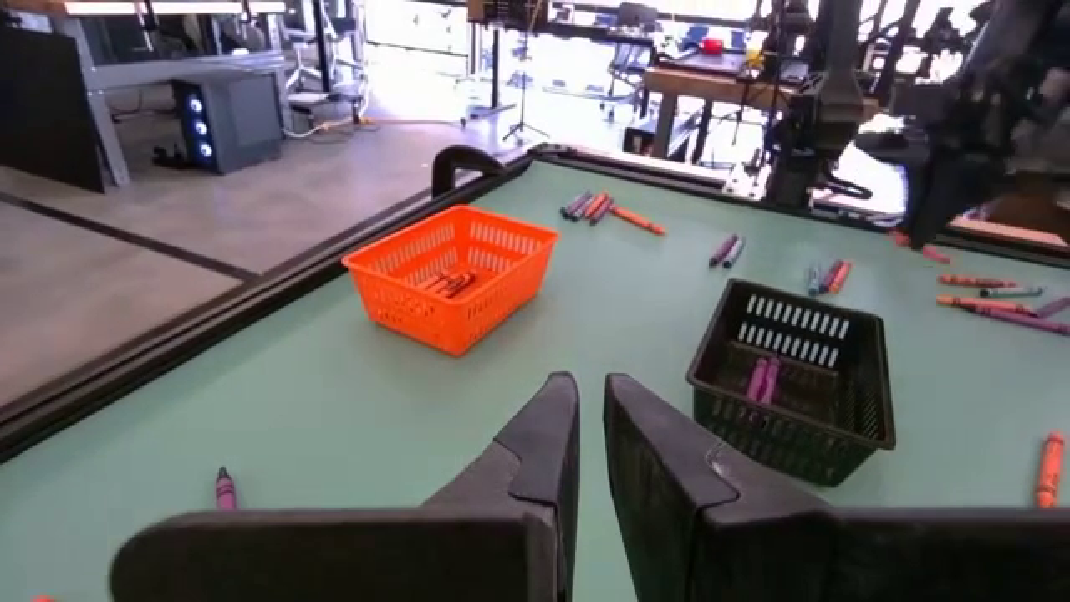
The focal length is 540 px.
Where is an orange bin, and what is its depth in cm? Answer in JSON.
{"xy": [465, 239], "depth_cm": 51.8}
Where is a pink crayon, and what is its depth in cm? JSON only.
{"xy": [224, 484], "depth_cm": 29.8}
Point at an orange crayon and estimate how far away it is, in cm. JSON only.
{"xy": [1045, 460], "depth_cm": 36.8}
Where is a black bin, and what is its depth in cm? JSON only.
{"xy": [811, 435], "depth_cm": 30.8}
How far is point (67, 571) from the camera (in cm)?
25.6
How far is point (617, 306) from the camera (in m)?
0.50
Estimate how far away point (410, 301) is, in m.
0.40
